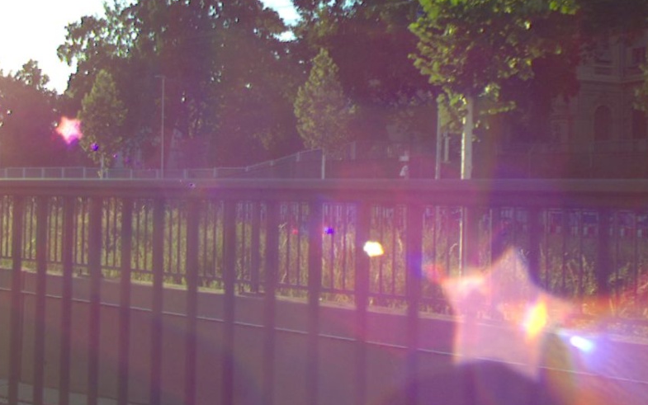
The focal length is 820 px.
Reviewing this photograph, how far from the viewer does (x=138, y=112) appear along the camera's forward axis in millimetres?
58547

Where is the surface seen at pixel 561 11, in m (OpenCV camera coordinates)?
(2.35, -1.90, 8.96)

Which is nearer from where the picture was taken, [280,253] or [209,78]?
[280,253]

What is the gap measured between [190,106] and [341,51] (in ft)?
89.3

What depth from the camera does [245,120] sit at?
6216cm

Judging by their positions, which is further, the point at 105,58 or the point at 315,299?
the point at 105,58

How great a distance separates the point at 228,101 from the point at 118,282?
165ft

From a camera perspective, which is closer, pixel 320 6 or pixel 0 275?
pixel 0 275

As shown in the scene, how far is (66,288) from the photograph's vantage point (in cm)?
966

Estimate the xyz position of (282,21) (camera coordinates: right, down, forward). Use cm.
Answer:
(-364, -1542, 7237)

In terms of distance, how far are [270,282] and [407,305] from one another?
146 cm

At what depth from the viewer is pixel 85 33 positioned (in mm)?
64110

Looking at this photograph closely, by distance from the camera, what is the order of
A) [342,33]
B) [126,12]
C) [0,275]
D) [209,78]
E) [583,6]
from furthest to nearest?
1. [126,12]
2. [209,78]
3. [342,33]
4. [0,275]
5. [583,6]

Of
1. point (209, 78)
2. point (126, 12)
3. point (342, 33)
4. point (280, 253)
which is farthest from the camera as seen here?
point (126, 12)

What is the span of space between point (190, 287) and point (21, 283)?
2.18 metres

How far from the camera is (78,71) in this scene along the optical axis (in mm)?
59519

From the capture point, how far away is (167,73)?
5715 centimetres

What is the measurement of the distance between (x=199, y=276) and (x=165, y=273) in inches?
38.5

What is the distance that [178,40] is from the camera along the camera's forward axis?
5980cm

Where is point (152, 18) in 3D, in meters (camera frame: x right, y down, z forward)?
(-14.74, -15.44, 69.37)

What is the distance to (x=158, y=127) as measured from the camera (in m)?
56.0

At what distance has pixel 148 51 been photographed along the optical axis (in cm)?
6124

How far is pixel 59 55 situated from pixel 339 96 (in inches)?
1646
